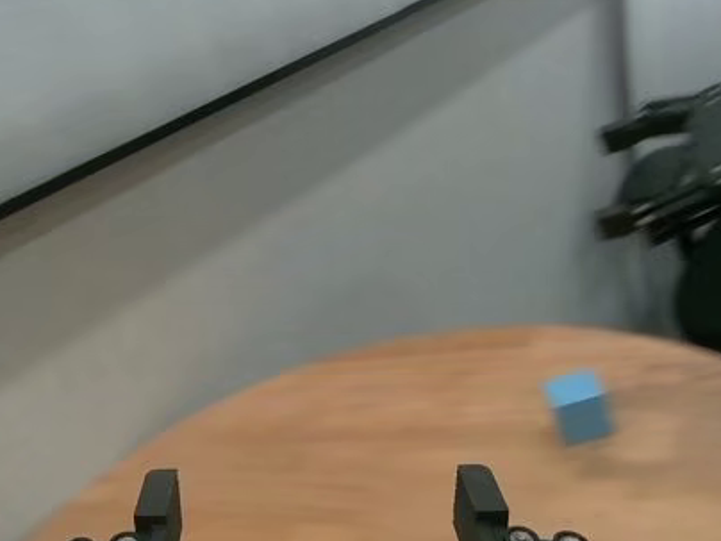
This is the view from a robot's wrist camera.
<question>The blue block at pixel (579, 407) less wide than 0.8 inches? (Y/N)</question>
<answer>N</answer>
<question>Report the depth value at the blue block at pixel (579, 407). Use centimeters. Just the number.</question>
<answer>41.5</answer>
